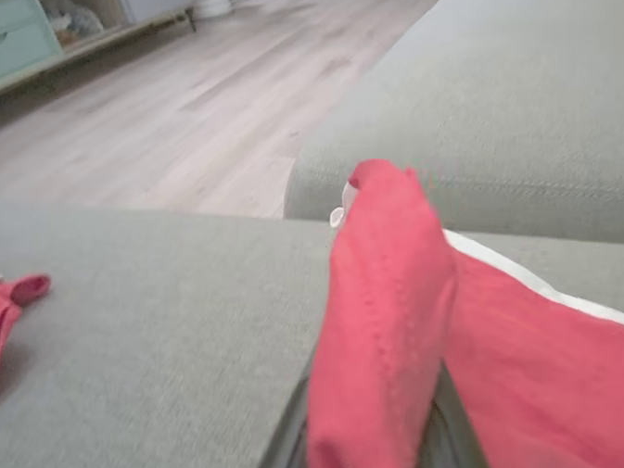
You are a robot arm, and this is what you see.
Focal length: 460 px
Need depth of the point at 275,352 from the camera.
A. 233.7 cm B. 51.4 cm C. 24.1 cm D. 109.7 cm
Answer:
C. 24.1 cm
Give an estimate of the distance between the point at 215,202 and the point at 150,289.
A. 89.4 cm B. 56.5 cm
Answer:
A. 89.4 cm
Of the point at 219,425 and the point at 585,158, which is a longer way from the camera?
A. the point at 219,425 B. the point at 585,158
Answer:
B. the point at 585,158
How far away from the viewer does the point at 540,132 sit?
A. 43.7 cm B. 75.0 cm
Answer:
A. 43.7 cm
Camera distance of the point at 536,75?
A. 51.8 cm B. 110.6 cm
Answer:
A. 51.8 cm
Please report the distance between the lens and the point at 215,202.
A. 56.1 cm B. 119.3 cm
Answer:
B. 119.3 cm
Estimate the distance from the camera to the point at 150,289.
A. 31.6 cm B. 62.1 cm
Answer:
A. 31.6 cm
